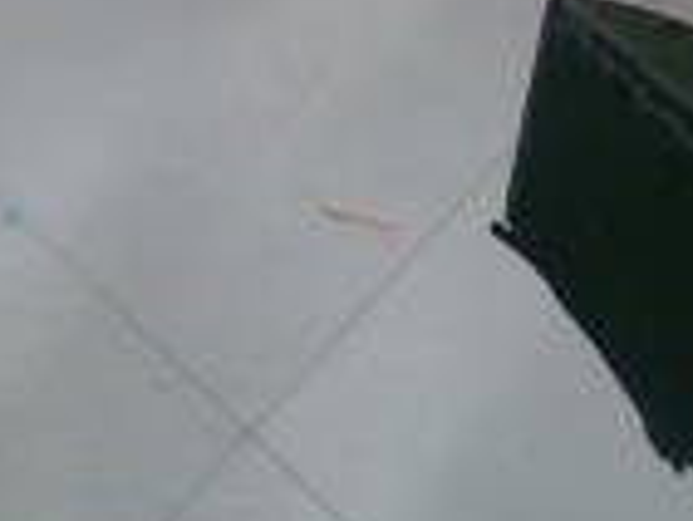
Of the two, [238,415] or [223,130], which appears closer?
[238,415]

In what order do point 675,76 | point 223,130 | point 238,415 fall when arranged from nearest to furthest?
1. point 675,76
2. point 238,415
3. point 223,130

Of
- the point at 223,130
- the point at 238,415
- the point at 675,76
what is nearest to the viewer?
the point at 675,76

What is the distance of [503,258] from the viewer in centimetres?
18.9

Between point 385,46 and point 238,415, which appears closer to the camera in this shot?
point 238,415

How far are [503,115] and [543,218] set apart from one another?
0.304 ft

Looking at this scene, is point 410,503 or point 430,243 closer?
point 410,503

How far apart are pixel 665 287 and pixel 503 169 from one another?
0.10 metres

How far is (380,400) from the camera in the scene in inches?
6.72

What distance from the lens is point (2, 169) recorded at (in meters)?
0.17

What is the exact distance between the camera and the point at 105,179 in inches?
6.83

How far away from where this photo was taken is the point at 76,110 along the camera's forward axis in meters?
0.18

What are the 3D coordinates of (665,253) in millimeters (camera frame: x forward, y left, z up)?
(96, -25, 1)

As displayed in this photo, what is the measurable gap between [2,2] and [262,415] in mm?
87

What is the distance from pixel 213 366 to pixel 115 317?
0.055 ft

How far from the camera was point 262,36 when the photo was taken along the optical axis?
196 mm

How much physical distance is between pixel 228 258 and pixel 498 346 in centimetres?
4.4

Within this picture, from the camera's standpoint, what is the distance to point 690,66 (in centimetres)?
9.8

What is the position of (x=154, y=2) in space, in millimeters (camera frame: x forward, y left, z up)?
(193, 35, 48)

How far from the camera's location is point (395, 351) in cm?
17.5

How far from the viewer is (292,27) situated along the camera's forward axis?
0.20m

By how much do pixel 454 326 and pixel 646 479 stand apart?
0.04 metres

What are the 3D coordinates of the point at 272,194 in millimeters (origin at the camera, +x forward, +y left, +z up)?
(182, 13, 11)
